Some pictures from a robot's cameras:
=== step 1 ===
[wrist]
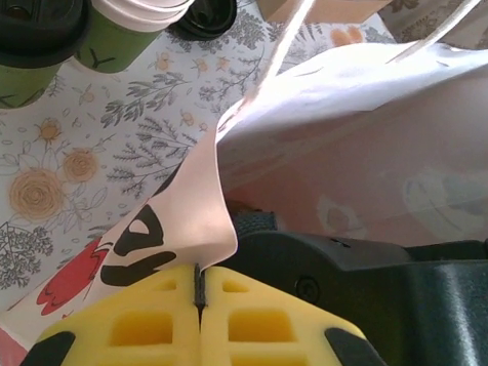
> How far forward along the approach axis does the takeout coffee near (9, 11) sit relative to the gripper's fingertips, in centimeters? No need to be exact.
16 centimeters
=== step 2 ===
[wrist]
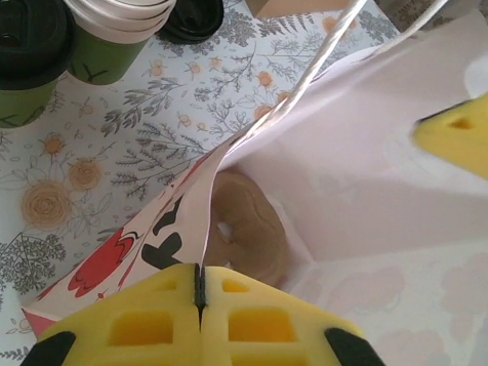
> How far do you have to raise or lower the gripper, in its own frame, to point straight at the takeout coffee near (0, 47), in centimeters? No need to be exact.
up: 2 centimeters
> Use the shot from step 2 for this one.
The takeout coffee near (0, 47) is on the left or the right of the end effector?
left
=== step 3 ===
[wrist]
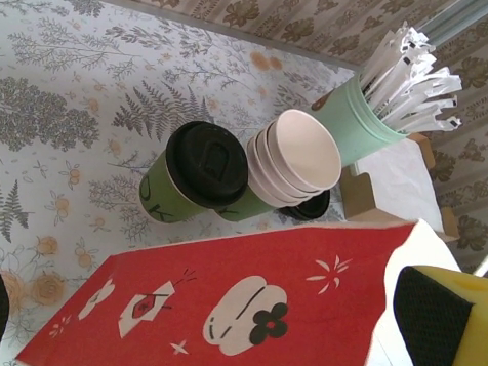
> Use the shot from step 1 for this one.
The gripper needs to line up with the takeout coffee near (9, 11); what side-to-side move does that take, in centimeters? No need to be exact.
left: 11 centimeters
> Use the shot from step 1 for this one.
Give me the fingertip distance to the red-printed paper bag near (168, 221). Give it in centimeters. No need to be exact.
2 centimeters
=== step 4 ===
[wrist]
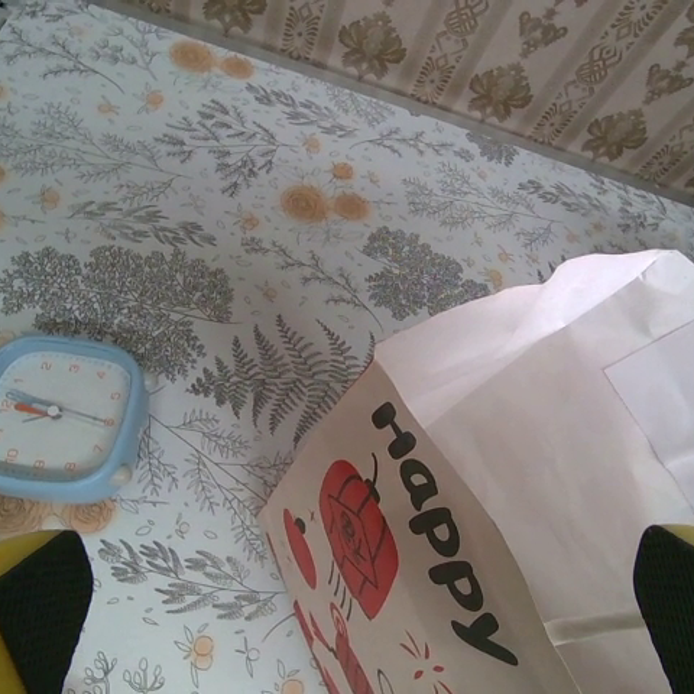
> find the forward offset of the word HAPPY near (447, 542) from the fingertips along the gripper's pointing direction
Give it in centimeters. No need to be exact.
3 centimeters
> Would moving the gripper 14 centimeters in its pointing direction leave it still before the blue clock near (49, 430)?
yes
